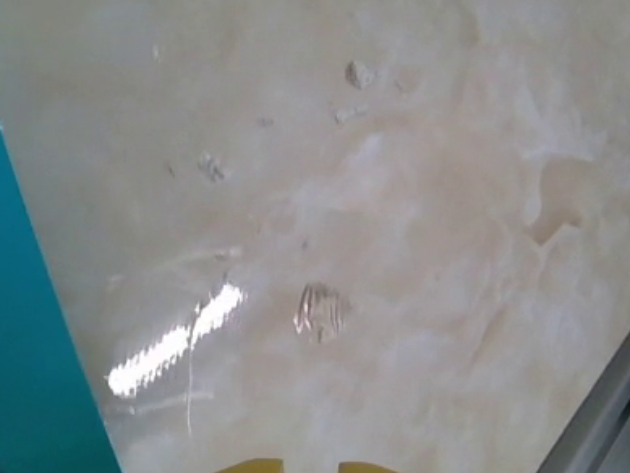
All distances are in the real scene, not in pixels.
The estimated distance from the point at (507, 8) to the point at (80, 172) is 14 centimeters.
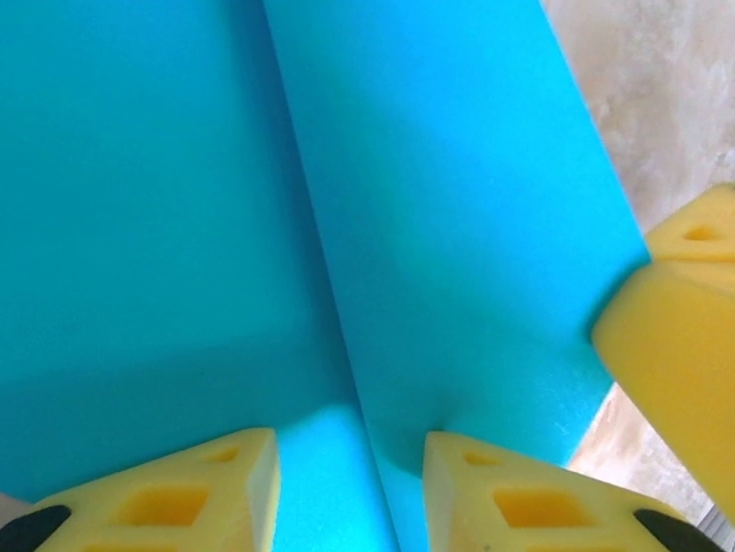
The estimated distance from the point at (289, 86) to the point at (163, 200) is 3 centimeters.
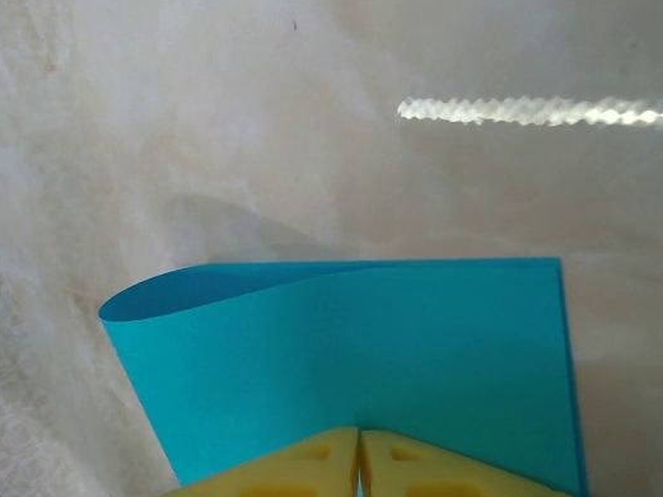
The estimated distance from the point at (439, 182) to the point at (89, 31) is 9 centimeters.
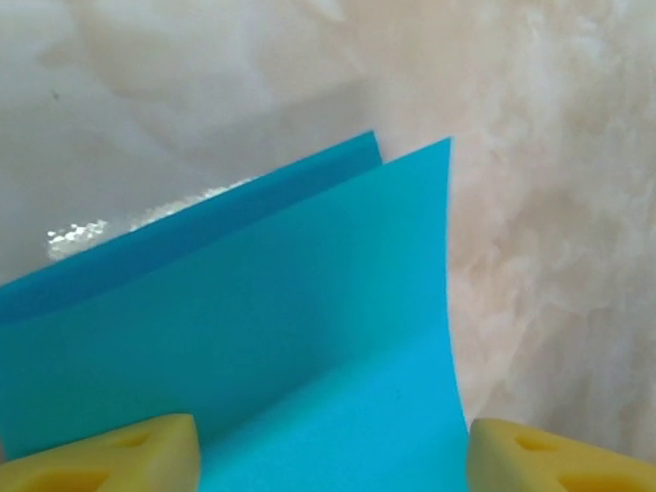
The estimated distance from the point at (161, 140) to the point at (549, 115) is 13 centimeters.
